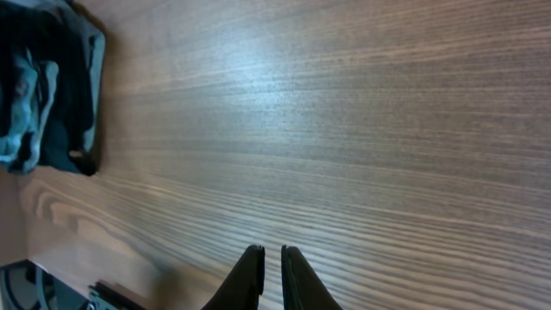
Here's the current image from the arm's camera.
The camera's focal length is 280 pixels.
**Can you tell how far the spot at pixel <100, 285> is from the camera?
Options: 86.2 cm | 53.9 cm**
53.9 cm

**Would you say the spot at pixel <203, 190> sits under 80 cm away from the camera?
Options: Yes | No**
Yes

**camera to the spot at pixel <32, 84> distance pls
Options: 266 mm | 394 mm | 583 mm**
394 mm

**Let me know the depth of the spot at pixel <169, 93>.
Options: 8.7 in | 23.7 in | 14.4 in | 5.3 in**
14.4 in

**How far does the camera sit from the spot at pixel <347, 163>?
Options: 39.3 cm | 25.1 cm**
25.1 cm

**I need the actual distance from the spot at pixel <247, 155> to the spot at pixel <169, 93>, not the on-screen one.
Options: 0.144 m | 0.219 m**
0.144 m

